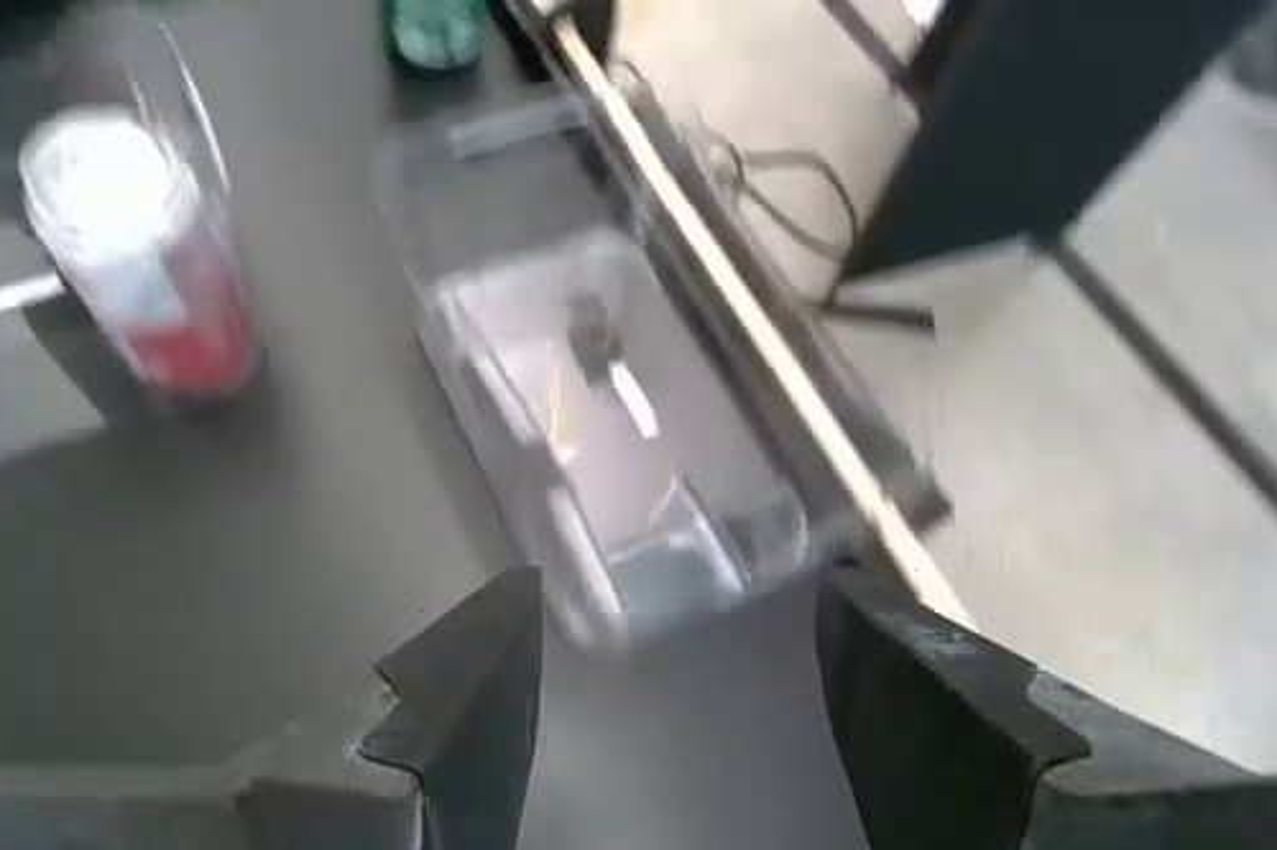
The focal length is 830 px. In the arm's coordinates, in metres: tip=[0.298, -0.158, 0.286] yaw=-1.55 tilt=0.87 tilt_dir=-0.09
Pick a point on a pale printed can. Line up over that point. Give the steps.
Pale printed can: at (131, 225)
Where the gripper would land: (535, 822)
Offset right in the picture ≈ -0.177 m
Offset up in the picture ≈ 0.202 m
Picture right, in the arm's axes = (cos(yaw), sin(yaw)) = (cos(-1.55), sin(-1.55)) = (0.021, -1.000)
Picture up, in the arm's axes = (-sin(yaw), cos(yaw)) = (1.000, 0.021)
Move = offset right × picture right + offset up × picture up = -0.177 × (0.021, -1.000) + 0.202 × (1.000, 0.021) = (0.198, 0.181) m
New position = tip + move = (0.298, -0.158) + (0.198, 0.181) = (0.496, 0.023) m
Distance to move = √(0.198² + 0.181²) = 0.268 m
Already lined up (within 0.02 m)? 0.268 ≥ 0.02, so no
